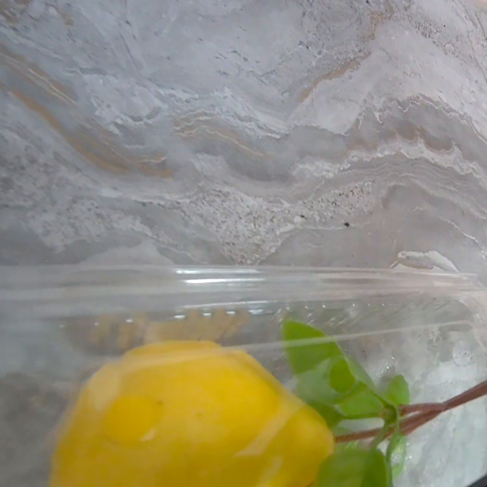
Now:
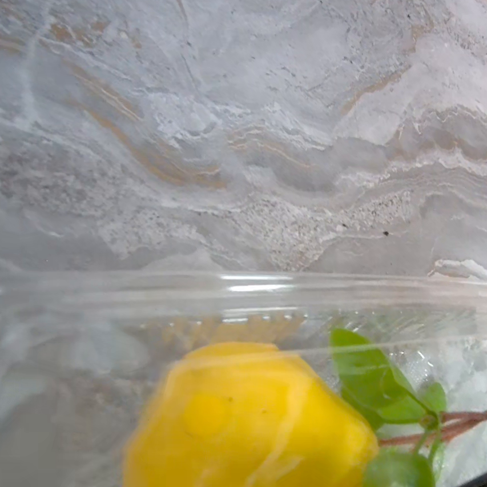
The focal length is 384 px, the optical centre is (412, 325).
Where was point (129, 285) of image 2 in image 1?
[66, 281]
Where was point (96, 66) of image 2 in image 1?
[21, 43]
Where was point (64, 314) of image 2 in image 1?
out of view
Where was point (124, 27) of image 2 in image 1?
[53, 1]
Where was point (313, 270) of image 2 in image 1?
[270, 263]
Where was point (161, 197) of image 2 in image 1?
[100, 186]
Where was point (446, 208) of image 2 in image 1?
[409, 199]
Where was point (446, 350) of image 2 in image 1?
[409, 342]
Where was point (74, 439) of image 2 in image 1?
[6, 446]
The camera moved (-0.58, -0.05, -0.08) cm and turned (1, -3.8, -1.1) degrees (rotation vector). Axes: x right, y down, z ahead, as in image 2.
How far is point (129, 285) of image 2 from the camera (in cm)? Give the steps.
Same point in image 1: (66, 281)
Lens distortion: small
Without the rotation = (66, 281) rotated by (-1, 3.8, 1.1) degrees = (111, 284)
Shift in x = 111 − 129 = -18 px
Pixels from centre = 111 − 412 = -301 px
Depth = (focal length × move right − pixels from centre × move ahead) / shift = (384 × (-0.58) − (-301) × (-0.08)) / (-18) = (-222.72 − 24.08) / (-18) = -246.8 / (-18) = 13.7 cm
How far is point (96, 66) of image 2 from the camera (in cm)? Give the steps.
Same point in image 1: (21, 43)
Lens distortion: small, but non-square pixels can throw off triangulation
Depth ≈ 13.7 cm
